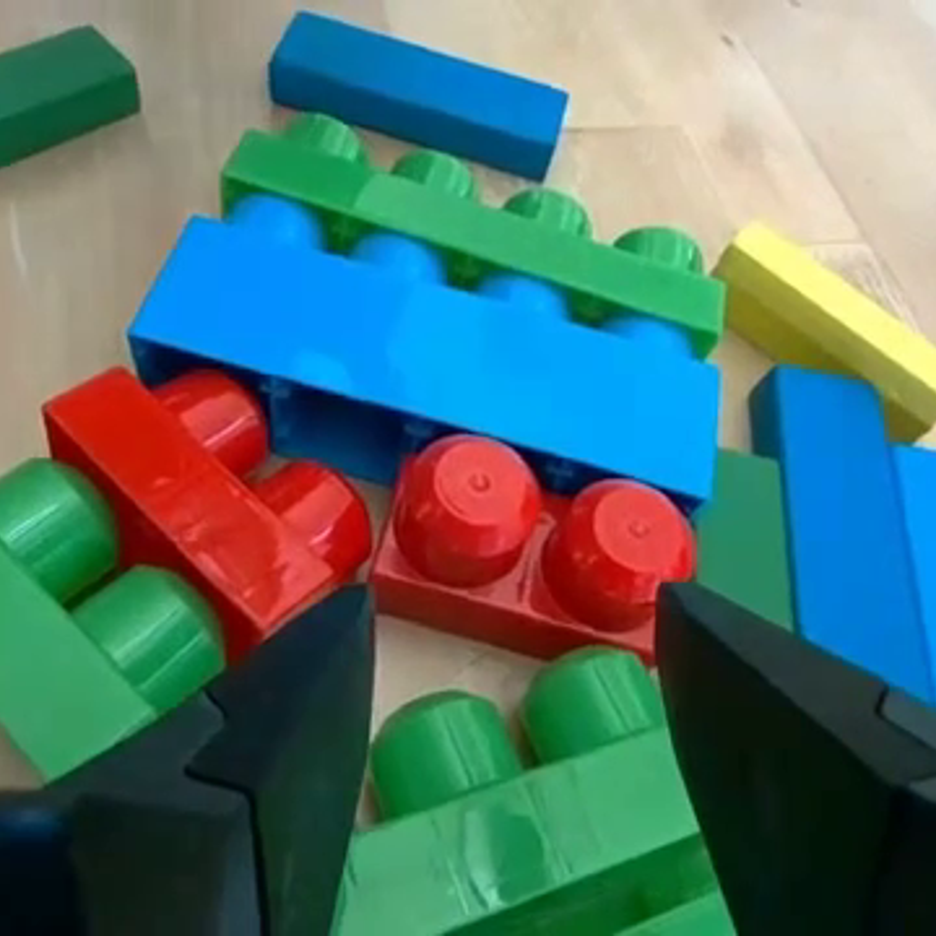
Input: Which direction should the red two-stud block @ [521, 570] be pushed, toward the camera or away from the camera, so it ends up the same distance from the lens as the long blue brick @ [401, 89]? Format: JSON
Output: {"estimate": "away from the camera"}
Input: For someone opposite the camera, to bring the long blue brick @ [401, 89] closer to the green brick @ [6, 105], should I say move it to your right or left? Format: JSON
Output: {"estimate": "right"}
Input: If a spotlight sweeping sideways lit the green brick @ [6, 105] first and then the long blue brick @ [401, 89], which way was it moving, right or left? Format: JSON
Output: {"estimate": "right"}
